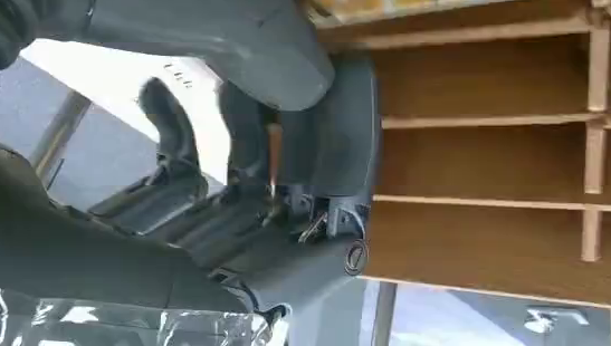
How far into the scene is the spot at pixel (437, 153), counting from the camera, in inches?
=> Roughly 7.0in from the viewpoint.
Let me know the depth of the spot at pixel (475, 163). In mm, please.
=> It's about 169mm away.
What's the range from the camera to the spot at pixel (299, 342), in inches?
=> Depth: 53.7in.
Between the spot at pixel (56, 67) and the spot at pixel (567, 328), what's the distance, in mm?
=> ~3594mm
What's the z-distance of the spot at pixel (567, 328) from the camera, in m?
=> Estimated at 3.173m.
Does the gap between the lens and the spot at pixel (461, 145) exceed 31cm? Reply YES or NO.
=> NO
